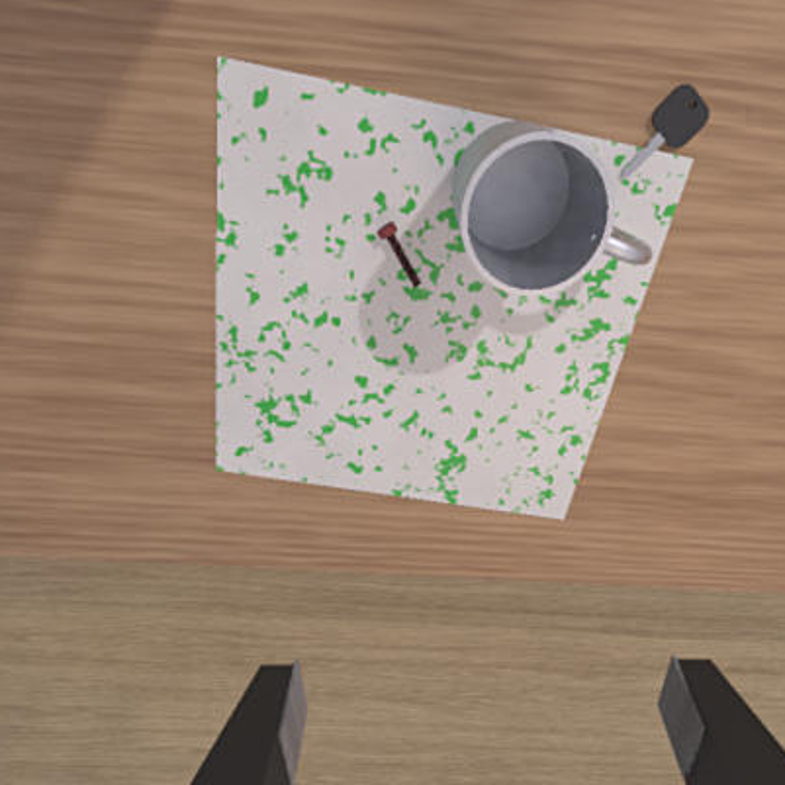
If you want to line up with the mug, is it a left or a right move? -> right
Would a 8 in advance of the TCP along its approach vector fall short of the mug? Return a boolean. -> true
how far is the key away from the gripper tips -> 13.3 in
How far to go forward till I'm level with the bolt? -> 11.6 in
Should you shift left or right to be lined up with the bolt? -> left
